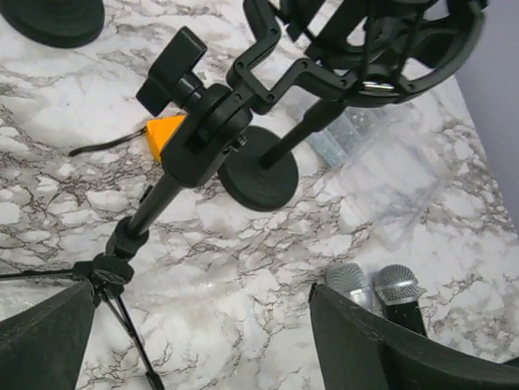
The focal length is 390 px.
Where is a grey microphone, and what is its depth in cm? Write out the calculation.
Position in the image: (347, 278)
Endpoints: (332, 269), (372, 293)
Span in the image = √((372 - 332)² + (293 - 269)²) = 47 px
True span ≈ 5.1 cm
Depth = focal length × true span / span in the image = 390 × 5.1 / 47 = 42.3 cm
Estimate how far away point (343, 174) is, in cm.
54.5
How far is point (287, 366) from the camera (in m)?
0.421
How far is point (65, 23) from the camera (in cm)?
40.6
